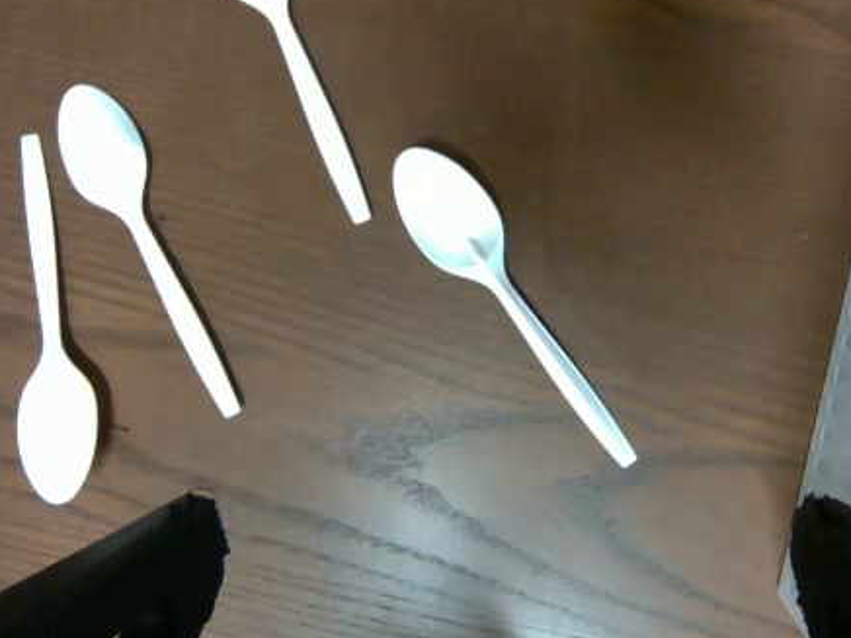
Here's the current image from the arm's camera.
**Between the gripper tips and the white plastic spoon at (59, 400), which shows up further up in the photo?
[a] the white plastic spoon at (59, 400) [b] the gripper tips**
a

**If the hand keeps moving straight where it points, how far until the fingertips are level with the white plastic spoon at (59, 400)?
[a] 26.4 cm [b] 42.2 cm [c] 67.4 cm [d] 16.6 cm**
d

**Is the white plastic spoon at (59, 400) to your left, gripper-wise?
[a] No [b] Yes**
b

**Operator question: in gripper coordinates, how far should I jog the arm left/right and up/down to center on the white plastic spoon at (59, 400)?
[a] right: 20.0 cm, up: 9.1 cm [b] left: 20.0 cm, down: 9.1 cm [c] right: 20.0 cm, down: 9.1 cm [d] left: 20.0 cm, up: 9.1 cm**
b

